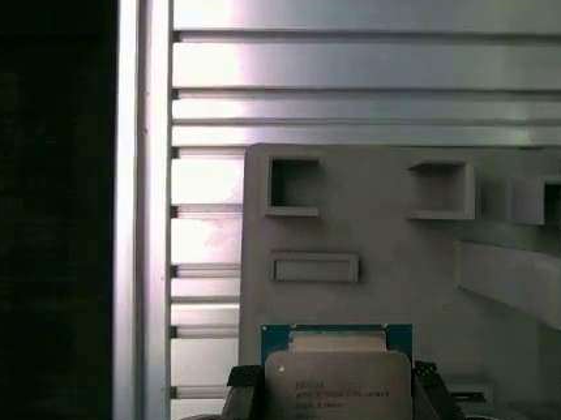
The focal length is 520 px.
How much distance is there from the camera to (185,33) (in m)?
0.354

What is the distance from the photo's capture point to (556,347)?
0.343m

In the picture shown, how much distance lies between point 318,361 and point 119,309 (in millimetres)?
233

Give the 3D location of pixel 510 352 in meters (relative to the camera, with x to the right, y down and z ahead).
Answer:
(0.154, 0.096, 0.343)

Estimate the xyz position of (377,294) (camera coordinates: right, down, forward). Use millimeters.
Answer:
(64, 55, 343)

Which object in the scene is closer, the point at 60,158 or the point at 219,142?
the point at 219,142

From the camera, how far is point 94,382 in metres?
1.176

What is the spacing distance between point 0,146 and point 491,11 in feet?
3.744

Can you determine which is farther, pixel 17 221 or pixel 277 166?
pixel 17 221

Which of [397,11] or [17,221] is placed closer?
[397,11]

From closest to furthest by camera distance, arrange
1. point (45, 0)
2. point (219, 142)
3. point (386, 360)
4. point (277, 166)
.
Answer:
point (386, 360) → point (277, 166) → point (219, 142) → point (45, 0)

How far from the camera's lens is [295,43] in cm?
35.1

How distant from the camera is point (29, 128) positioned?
1.182 metres

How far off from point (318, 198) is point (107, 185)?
93.7 cm

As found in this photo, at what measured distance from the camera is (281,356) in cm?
15.0

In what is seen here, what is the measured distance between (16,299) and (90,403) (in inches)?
11.16

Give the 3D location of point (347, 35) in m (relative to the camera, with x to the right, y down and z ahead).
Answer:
(0.046, -0.120, 0.351)

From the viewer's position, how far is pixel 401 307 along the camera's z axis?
34.3cm

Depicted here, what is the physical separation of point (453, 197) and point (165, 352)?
0.214m

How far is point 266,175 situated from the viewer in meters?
0.303

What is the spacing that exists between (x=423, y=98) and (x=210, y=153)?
151 millimetres

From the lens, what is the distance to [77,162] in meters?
1.182

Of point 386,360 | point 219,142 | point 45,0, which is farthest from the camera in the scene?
point 45,0
